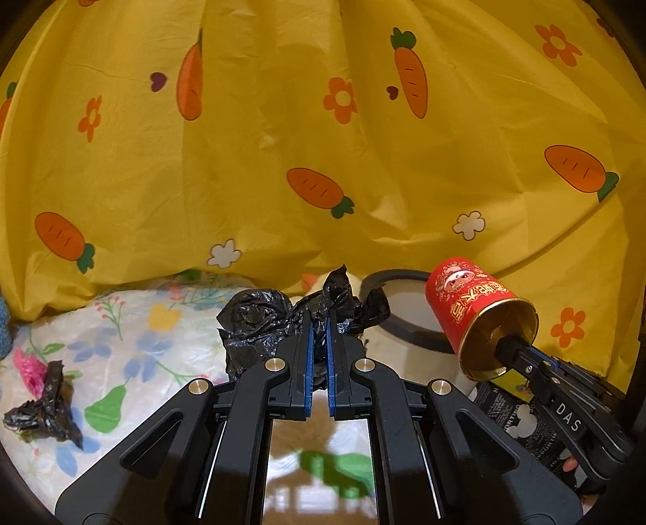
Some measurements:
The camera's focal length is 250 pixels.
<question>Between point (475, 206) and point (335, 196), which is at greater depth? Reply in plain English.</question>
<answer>point (335, 196)</answer>
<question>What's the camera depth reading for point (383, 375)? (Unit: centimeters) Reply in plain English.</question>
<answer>6.8 centimeters or so.</answer>
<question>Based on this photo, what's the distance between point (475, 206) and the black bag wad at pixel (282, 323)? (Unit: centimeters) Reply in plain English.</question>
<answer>Estimated: 43.1 centimeters.</answer>
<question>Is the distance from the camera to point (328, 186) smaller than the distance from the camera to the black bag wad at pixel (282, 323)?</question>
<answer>Nope</answer>
